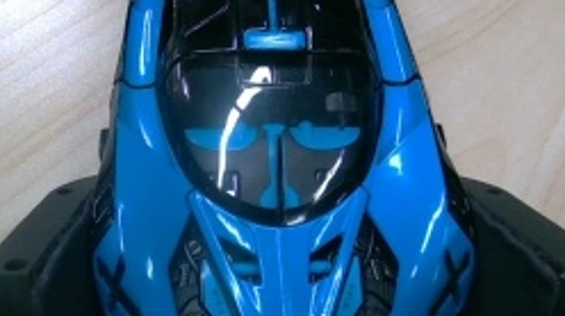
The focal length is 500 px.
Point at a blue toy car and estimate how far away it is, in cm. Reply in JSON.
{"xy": [283, 242], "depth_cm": 7.7}
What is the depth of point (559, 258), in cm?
6.4
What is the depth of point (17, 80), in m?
0.134
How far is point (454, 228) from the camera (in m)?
0.079
